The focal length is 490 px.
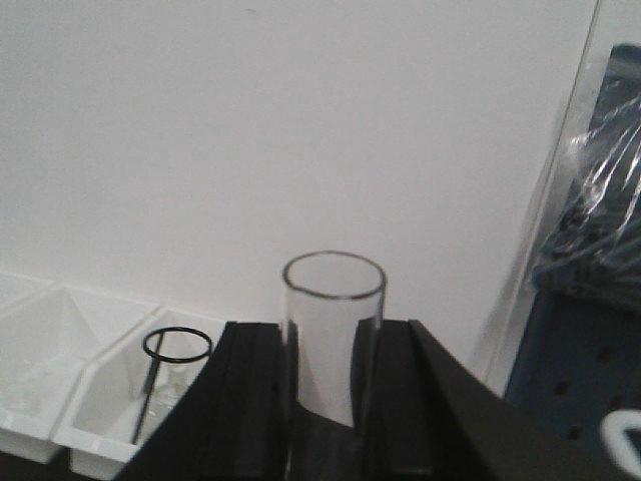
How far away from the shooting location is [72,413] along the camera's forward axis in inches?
20.19

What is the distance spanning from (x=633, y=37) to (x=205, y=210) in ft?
1.819

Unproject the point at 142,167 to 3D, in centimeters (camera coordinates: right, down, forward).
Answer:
(-24.0, -7.6, 67.5)

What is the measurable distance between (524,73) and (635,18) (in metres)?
0.126

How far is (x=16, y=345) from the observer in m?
0.630

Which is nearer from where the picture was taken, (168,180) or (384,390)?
(384,390)

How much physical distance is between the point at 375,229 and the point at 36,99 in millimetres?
488

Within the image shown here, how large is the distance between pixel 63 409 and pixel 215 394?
51.5cm

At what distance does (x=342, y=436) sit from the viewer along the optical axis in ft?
0.336

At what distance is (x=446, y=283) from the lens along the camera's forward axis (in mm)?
654

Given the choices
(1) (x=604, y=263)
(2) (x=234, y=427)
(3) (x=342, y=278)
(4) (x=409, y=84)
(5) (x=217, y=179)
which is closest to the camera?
(2) (x=234, y=427)

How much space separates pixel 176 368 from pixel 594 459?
1.885 ft

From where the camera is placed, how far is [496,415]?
7.7 cm

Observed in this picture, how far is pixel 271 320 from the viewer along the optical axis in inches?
27.46

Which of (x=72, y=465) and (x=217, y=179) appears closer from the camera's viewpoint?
(x=72, y=465)

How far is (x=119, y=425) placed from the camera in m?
0.599

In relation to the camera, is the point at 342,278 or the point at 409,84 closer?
the point at 342,278

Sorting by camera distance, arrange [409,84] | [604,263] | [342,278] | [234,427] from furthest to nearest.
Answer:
[409,84]
[604,263]
[342,278]
[234,427]

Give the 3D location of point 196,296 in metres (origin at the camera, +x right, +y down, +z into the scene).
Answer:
(-0.175, 0.103, 0.705)

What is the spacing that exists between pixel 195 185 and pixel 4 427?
0.342 m

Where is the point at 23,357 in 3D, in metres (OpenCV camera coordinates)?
(-0.381, 0.172, 0.643)

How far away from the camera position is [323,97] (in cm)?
62.6

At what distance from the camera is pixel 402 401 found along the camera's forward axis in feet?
0.291
